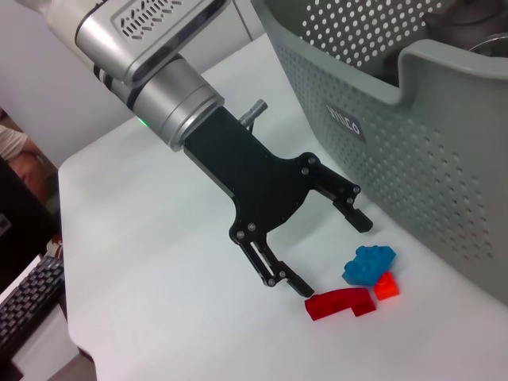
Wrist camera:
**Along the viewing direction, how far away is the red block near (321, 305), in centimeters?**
34.8 centimeters.

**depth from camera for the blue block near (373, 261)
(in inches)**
13.8 inches.

